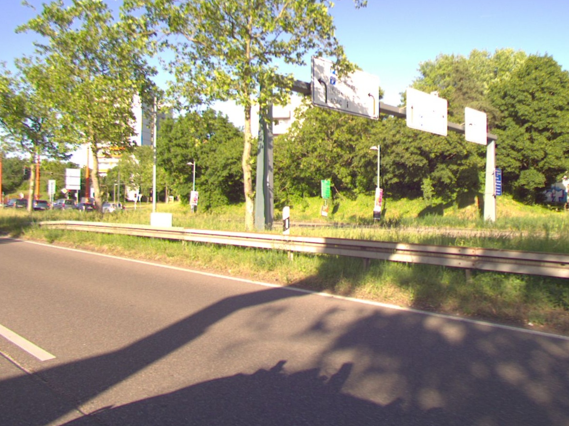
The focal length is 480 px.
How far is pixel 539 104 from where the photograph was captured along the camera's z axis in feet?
117

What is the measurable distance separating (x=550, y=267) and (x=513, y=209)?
35.5 m

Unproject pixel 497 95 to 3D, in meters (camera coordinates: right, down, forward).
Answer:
(18.37, -9.91, 39.09)

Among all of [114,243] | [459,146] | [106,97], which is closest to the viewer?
[114,243]

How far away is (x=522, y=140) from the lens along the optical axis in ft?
117

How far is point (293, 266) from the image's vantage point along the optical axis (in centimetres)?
916

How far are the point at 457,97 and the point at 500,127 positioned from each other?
6604 millimetres

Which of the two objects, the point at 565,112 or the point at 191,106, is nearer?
the point at 191,106

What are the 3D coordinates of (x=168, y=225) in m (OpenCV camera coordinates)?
(-3.27, 0.33, 14.35)

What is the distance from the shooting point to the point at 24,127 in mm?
33036

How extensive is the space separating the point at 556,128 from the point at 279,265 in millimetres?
34559

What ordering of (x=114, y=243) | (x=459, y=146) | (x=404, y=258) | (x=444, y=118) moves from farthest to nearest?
(x=459, y=146) > (x=444, y=118) > (x=114, y=243) > (x=404, y=258)

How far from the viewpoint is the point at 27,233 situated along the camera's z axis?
1896 centimetres

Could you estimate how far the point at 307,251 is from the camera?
915cm

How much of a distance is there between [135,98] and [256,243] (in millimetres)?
18660

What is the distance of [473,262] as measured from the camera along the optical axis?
6739 mm

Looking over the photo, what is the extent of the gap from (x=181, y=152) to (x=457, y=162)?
3397 cm

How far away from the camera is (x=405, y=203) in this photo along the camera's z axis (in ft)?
136

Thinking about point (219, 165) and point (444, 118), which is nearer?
point (444, 118)

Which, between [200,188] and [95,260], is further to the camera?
[200,188]

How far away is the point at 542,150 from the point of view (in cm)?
3494

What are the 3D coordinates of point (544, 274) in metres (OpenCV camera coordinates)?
(3.43, 0.80, 6.00)

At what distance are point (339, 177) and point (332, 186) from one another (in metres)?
3.81
